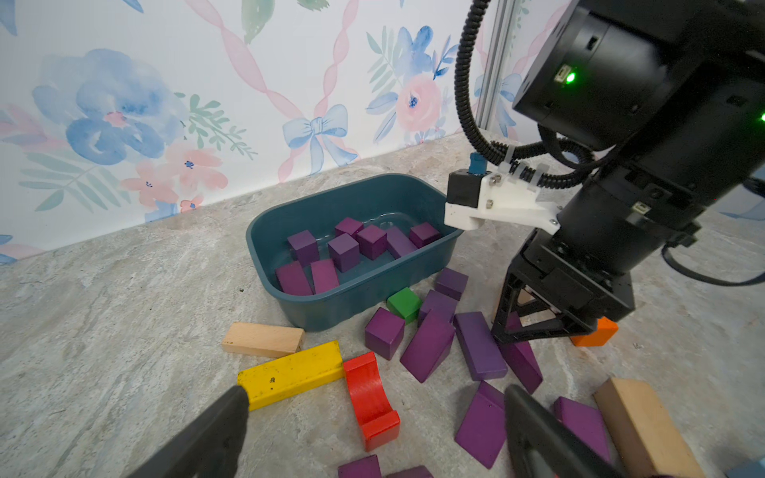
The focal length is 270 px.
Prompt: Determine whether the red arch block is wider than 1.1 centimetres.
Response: yep

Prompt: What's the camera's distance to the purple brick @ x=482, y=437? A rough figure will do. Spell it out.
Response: twenty centimetres

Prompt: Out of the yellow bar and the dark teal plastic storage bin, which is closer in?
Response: the yellow bar

